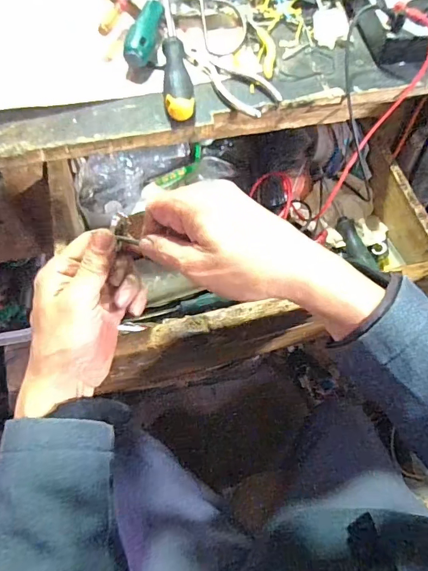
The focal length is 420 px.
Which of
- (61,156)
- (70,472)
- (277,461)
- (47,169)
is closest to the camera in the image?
(70,472)

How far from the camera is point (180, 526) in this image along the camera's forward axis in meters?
0.532

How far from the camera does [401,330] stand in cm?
26.3

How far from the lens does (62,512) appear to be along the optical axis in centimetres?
30.2

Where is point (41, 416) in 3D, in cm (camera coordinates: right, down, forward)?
(-12.4, 9.4, 31.8)

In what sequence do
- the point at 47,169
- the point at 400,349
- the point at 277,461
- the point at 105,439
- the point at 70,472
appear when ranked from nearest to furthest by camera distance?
the point at 400,349 < the point at 70,472 < the point at 105,439 < the point at 47,169 < the point at 277,461

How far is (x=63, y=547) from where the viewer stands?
295mm

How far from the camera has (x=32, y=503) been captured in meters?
0.295

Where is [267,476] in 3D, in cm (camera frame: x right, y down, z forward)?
(7.2, 25.2, 57.5)

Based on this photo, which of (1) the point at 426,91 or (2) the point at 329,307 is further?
(1) the point at 426,91

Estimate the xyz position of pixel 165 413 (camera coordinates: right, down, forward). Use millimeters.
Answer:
(-66, 177, 603)

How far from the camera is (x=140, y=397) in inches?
23.65

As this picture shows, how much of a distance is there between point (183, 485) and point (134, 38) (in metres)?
0.525

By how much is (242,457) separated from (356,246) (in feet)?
1.062

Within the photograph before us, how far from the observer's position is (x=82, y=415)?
332 millimetres

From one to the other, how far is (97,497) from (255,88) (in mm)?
387

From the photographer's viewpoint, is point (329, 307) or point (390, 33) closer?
point (329, 307)

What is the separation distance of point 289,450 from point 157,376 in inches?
8.20

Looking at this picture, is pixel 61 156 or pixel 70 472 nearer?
pixel 70 472

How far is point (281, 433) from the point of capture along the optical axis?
1.974ft

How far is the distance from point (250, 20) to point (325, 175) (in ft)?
0.681

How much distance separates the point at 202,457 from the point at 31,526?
0.324 metres

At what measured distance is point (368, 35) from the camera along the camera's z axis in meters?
0.440
